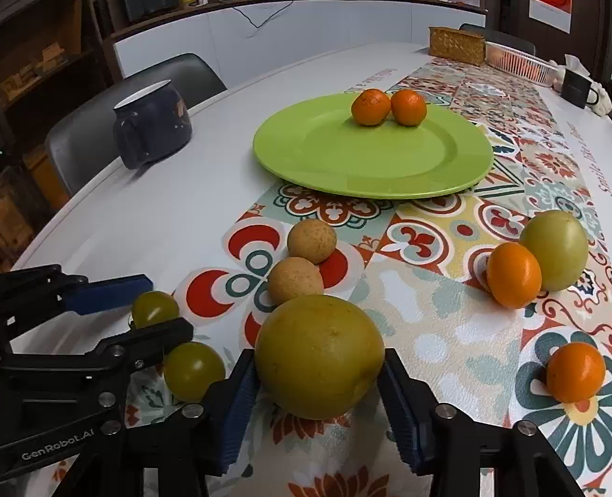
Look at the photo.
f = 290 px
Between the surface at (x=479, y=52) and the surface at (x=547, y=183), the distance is 67.3 cm.
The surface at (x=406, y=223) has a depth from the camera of 18.7 cm.
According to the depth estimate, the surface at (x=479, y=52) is 57.8 cm from the camera.
